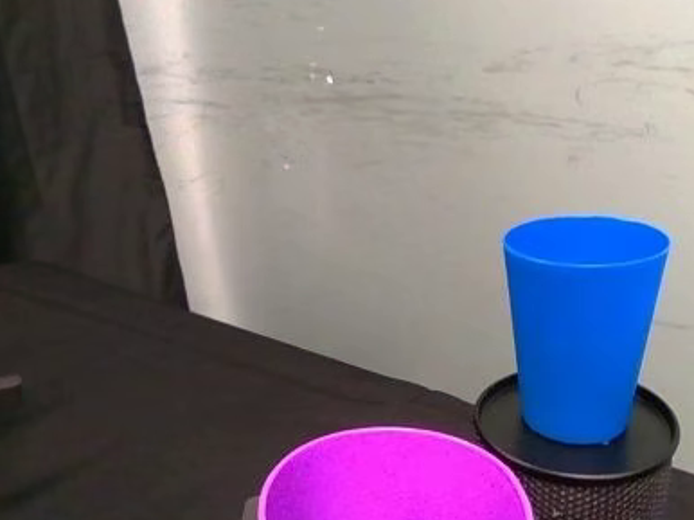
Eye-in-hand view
1. am i right that pixel column 572, row 326 is further from camera than pixel column 222, row 277
True or false?
False
2. How much larger is the depth of pixel column 693, row 207 than that of pixel column 178, row 418?
About 146 mm
3. How much distance separates the camera from pixel column 603, row 143?
About 681 mm
4. distance from camera to pixel column 227, row 11?
About 925 mm
5. Compute the depth of pixel column 38, row 380 in camera coordinates.
About 567 mm
6. Give the 3D distance separating pixel column 693, row 207 and pixel column 227, row 11.
About 610 mm
